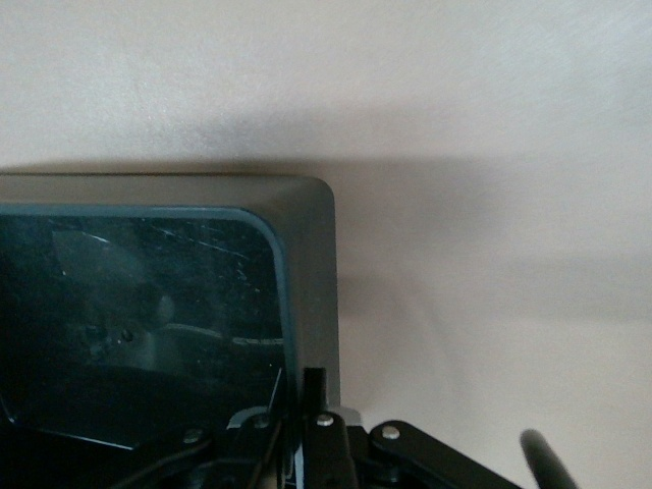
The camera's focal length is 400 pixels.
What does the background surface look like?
It is a plain, pale, off-white surface with soft shadows on it.
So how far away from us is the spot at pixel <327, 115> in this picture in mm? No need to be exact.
228
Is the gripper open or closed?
I can't tell for sure, because only some of its black parts show at the bottom edge.
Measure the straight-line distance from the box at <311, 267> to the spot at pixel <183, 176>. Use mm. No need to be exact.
136
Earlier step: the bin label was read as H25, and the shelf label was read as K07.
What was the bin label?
The bin label was H25.
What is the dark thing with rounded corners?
It looks like a dark grey box-shaped object with a shiny, scratched black face, but I can't tell exactly what it is.
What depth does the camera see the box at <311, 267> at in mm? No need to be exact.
157
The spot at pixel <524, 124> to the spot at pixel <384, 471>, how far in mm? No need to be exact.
181
